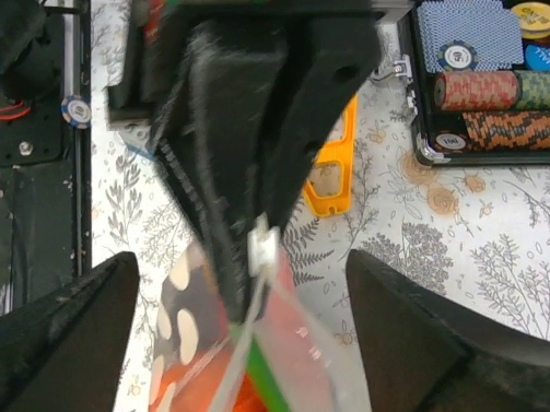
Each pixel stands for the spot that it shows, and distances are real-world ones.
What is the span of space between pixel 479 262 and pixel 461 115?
0.478 ft

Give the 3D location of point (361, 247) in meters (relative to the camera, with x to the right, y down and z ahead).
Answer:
(0.082, 0.040, 0.459)

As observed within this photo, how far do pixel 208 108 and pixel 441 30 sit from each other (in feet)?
1.505

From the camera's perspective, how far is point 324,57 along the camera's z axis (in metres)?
0.124

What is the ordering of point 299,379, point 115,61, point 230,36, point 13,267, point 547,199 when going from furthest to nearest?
1. point 115,61
2. point 547,199
3. point 13,267
4. point 299,379
5. point 230,36

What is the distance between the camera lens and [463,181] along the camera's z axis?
48.3 centimetres

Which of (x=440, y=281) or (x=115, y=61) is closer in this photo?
(x=440, y=281)

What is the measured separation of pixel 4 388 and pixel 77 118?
48.4 centimetres

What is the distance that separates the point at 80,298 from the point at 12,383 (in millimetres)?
31

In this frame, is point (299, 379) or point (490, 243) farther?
point (490, 243)

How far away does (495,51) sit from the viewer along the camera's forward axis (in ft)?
1.644

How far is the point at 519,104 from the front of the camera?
47.4 centimetres

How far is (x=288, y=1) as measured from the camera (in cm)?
12.1

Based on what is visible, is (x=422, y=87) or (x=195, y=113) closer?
(x=195, y=113)

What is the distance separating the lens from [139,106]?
7.21 inches

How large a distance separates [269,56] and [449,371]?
81 millimetres

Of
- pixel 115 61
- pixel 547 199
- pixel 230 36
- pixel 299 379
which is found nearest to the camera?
pixel 230 36

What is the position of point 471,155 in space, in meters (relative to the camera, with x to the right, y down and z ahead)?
(0.184, -0.047, 0.456)

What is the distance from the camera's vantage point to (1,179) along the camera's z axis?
0.472 m

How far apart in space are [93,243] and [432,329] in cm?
42.5

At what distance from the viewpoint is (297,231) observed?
46.3 cm

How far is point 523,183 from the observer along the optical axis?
48.4cm

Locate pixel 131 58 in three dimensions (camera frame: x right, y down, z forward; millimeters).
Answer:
(-47, -48, 151)
